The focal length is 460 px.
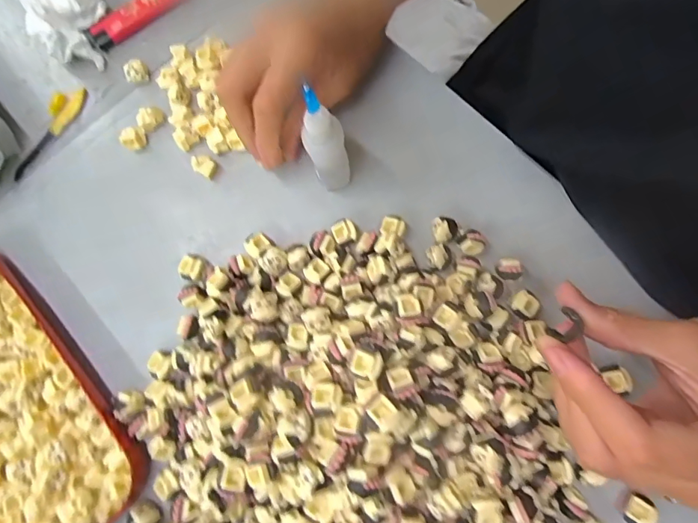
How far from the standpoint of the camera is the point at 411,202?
298mm

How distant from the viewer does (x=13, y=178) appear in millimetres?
321

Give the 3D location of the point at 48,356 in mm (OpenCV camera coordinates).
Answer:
(-178, 56, 278)

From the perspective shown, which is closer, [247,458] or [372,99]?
[247,458]

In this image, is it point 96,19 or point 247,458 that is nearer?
point 247,458

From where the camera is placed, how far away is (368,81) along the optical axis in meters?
0.304

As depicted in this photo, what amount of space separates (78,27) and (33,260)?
0.175m

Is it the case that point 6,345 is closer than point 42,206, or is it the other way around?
point 6,345

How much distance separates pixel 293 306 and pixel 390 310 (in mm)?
59

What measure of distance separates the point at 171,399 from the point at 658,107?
29.9cm

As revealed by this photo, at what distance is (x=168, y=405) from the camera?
266mm

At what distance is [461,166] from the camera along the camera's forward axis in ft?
0.973

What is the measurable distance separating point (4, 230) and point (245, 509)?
0.799 ft

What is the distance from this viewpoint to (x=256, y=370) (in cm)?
25.2

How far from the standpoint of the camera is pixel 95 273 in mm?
306

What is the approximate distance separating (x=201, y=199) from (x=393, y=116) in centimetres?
14.1

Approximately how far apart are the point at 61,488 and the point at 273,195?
204 mm

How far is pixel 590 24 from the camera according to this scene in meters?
0.213

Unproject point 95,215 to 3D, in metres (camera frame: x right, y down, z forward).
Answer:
(-0.172, -0.032, 0.315)

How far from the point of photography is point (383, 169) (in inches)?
11.90

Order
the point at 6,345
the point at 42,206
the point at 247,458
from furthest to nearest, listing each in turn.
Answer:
the point at 42,206, the point at 6,345, the point at 247,458

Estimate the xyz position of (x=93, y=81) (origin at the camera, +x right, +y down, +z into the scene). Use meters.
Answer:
(-0.186, -0.133, 0.337)

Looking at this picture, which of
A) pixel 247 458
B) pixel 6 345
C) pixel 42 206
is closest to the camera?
pixel 247 458
